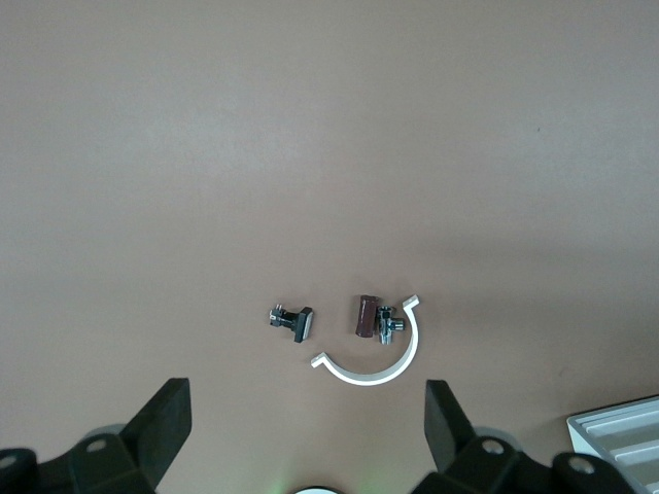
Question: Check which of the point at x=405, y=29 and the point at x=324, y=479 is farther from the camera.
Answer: The farther one is the point at x=324, y=479.

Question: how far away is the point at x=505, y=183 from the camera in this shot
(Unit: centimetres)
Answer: Looks like 59.5 cm.

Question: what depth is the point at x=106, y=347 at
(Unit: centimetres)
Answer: I'd estimate 66.9 cm.

